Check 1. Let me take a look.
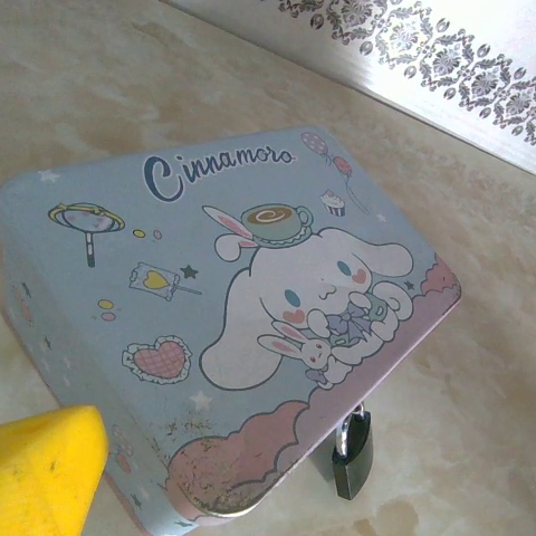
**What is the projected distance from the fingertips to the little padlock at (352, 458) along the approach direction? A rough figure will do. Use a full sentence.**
Along the gripper's pointing direction, the little padlock at (352, 458) lies ahead of the fingertips by 3 inches.

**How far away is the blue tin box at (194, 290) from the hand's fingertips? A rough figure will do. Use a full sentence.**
Right now, the blue tin box at (194, 290) is 3 inches from the gripper tips.

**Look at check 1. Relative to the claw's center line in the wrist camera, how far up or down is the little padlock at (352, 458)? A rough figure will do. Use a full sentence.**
In the eye-in-hand camera, the up/down gap between the gripper's aim and the little padlock at (352, 458) is 4 inches down.

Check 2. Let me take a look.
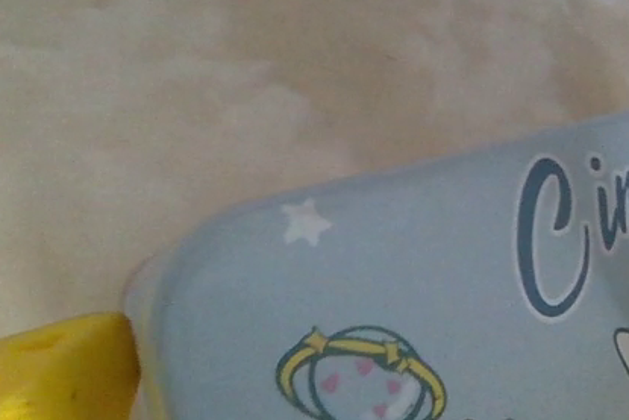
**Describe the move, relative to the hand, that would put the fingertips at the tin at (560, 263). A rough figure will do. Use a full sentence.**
To touch the tin at (560, 263), the robot must shift its gripper 1 inch to the right, 1 inch up and 0 inches forward.

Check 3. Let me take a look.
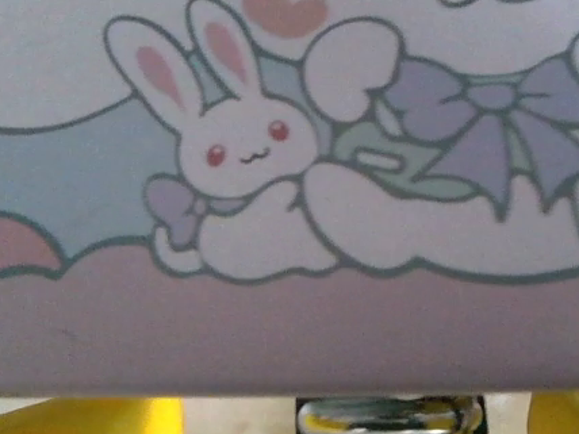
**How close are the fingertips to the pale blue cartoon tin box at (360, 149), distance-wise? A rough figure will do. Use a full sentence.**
The separation between the fingertips and the pale blue cartoon tin box at (360, 149) measures 2 inches.

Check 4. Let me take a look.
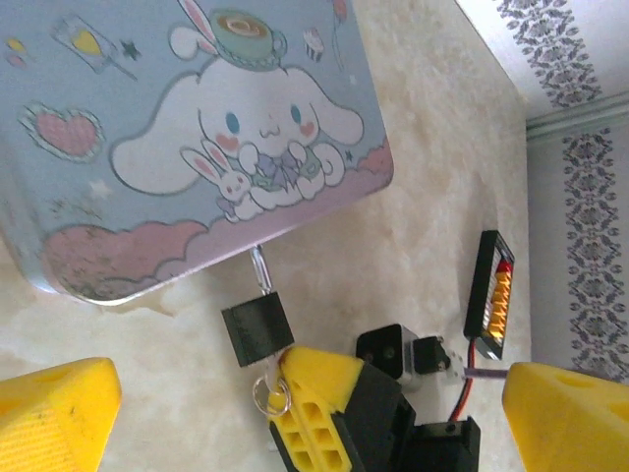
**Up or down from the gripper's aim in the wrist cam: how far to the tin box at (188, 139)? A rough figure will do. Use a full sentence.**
The TCP, moving up or down in the tool frame to center on the tin box at (188, 139), needs to go 2 inches up.

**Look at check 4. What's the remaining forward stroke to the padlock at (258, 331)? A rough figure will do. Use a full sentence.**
The gripper's remaining advance to be level with the padlock at (258, 331) is 3 inches.

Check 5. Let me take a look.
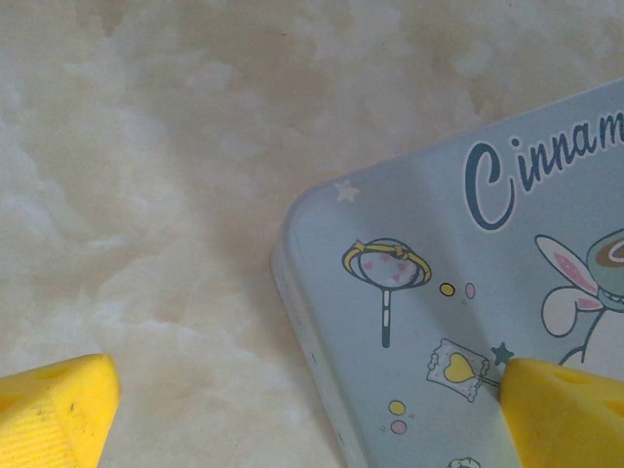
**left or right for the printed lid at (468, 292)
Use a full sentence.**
With the gripper as reference, the printed lid at (468, 292) sits to the right.

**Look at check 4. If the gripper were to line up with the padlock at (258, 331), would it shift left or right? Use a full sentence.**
In the photo, the padlock at (258, 331) is found to the left of the gripper.

